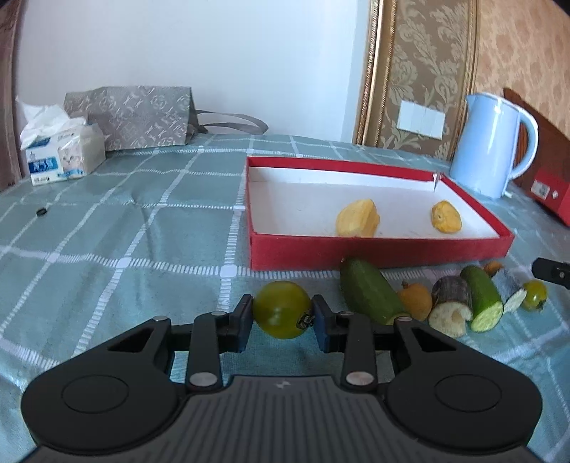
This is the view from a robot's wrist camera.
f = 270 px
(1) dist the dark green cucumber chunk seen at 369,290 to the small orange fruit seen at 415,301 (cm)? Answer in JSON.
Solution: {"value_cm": 3.7}
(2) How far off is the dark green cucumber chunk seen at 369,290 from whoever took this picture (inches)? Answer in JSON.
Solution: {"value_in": 6.2}
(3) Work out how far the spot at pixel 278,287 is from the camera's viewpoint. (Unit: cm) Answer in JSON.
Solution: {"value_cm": 13.7}
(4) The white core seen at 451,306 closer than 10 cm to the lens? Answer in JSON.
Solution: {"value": false}
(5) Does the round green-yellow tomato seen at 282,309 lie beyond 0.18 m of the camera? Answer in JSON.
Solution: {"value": false}
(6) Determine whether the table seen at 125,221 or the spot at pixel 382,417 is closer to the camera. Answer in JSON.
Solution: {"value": "spot at pixel 382,417"}
